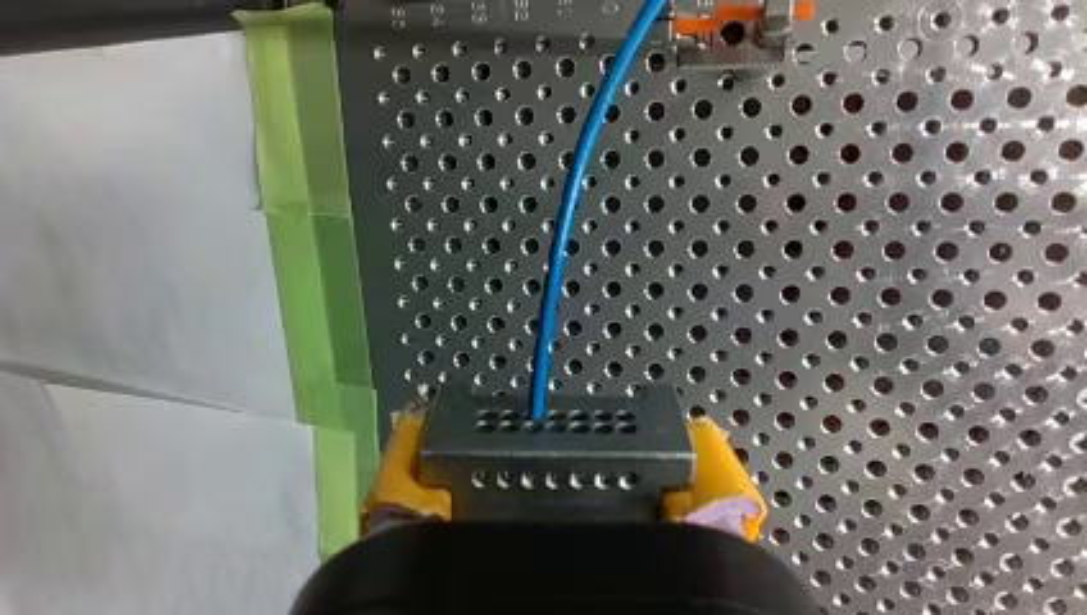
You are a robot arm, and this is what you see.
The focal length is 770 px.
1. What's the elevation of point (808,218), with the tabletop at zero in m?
0.000 m
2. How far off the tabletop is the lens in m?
0.350 m
